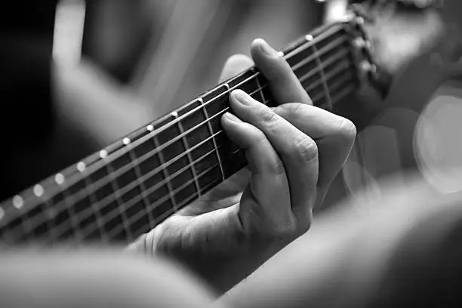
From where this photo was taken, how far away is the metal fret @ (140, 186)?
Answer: About 52.1cm.
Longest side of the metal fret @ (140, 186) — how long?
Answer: That's around 4.8cm.
